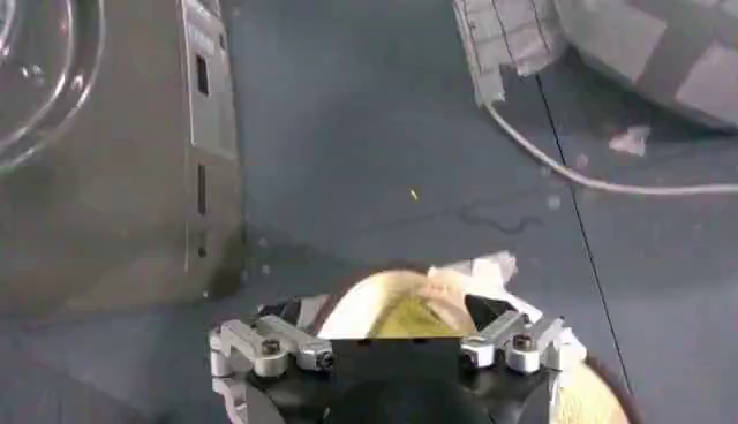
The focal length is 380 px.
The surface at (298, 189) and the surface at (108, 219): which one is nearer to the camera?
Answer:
The surface at (108, 219)
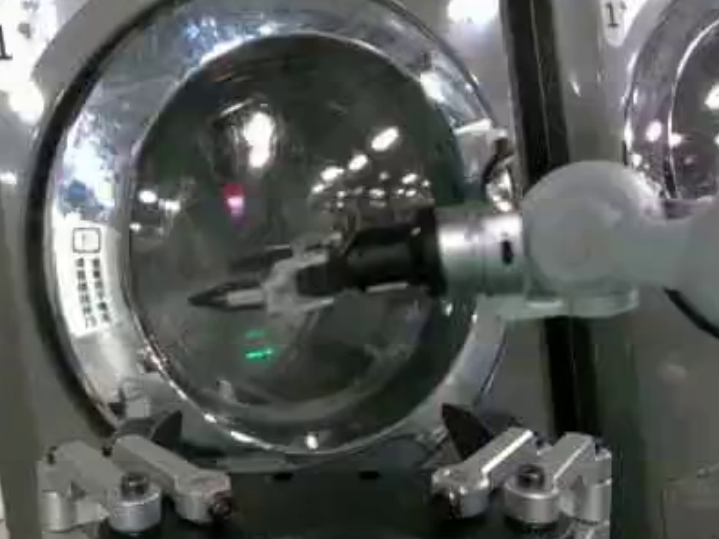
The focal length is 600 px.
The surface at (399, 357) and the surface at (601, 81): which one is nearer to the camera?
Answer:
The surface at (399, 357)
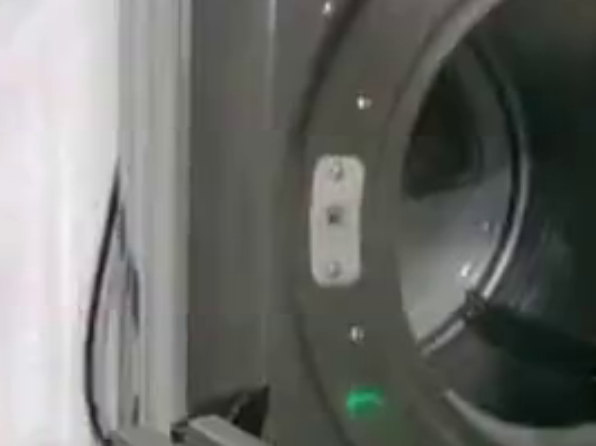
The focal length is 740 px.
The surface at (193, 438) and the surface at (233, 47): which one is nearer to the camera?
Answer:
The surface at (193, 438)
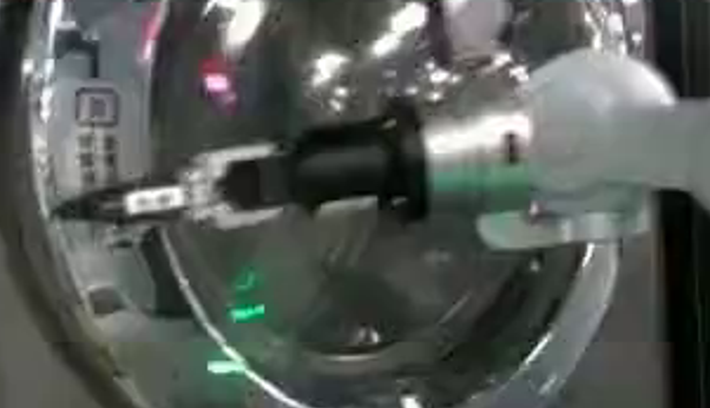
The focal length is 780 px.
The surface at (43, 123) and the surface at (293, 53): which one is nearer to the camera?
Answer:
The surface at (43, 123)
